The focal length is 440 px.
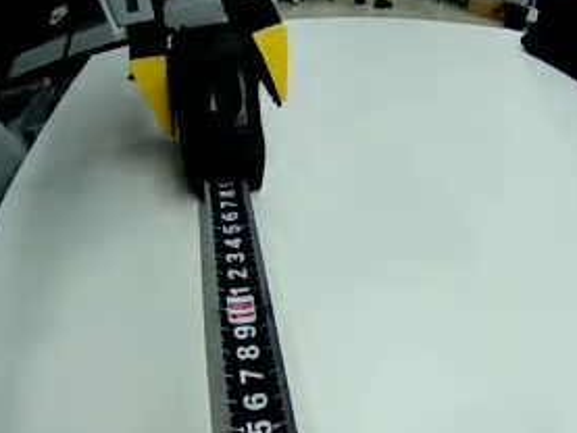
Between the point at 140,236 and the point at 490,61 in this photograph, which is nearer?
the point at 140,236

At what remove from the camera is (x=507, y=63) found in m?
0.46

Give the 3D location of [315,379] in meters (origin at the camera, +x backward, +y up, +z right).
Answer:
(-0.151, -0.058, 0.010)

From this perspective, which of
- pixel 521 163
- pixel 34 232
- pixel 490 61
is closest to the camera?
pixel 34 232

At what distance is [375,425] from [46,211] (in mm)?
225

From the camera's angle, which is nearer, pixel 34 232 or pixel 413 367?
pixel 413 367

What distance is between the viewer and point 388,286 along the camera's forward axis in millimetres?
186

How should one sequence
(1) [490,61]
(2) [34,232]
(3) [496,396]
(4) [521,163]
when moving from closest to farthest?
(3) [496,396] < (2) [34,232] < (4) [521,163] < (1) [490,61]

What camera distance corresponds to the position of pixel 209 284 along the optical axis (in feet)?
0.60

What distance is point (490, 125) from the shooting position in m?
0.32

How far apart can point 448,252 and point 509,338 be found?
53mm

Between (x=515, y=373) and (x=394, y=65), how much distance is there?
341 mm

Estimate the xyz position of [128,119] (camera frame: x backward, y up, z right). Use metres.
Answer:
(-0.339, 0.084, -0.127)

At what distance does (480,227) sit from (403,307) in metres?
0.07

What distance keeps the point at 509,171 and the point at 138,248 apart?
22.8cm

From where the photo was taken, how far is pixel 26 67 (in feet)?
2.98

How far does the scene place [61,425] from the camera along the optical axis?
5.35 inches

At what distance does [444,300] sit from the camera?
179 mm

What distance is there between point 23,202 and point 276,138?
0.568ft

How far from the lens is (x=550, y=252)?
204 millimetres

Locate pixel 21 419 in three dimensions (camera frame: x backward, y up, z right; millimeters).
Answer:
(-137, -74, -106)

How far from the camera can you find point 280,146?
283mm

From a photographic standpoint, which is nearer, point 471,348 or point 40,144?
point 471,348
